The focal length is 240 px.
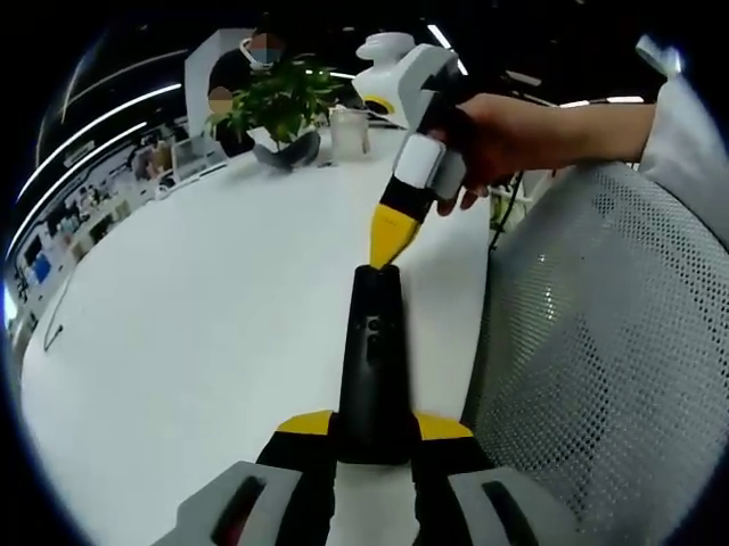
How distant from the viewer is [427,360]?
0.153 metres

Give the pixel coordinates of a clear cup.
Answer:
(347, 129)

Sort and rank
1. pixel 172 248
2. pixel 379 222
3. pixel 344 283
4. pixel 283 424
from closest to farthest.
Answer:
pixel 283 424 → pixel 379 222 → pixel 344 283 → pixel 172 248

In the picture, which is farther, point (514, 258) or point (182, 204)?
point (182, 204)

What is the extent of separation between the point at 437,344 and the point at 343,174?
0.418 metres

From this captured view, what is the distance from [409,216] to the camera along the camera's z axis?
0.473 ft

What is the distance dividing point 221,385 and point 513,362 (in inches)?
7.73

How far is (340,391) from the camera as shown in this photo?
0.132 meters

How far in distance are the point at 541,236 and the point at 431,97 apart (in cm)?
13.3

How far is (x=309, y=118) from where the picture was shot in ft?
1.596

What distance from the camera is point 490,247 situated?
0.254m

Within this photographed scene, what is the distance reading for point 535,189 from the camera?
853 mm

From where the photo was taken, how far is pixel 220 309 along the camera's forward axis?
0.604 ft

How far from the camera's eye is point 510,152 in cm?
13.4

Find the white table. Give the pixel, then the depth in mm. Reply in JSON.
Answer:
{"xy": [205, 307], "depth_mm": 186}

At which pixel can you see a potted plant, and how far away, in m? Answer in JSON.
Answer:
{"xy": [279, 108], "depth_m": 0.425}

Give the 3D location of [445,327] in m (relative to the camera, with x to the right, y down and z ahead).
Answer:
(0.051, 0.025, 0.173)

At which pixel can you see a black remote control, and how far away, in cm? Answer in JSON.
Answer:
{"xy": [373, 360], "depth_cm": 13.2}

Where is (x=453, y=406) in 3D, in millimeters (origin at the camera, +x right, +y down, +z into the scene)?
(46, 68, 128)

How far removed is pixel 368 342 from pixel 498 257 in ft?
0.536
